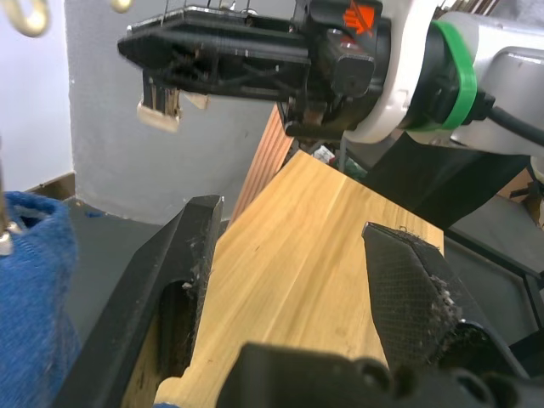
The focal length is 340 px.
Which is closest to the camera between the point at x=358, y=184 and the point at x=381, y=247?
point at x=381, y=247
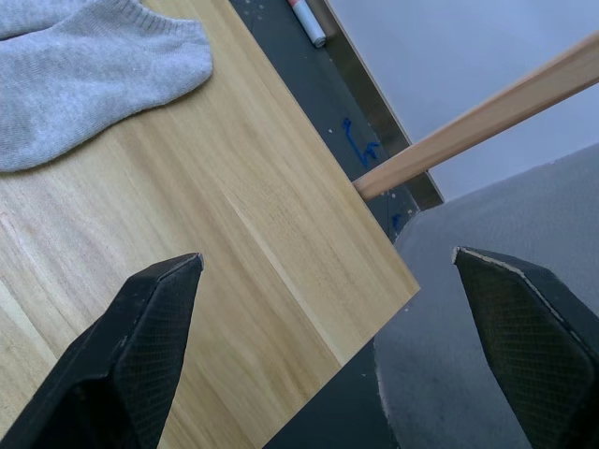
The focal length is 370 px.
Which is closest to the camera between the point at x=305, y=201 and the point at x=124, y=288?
point at x=124, y=288
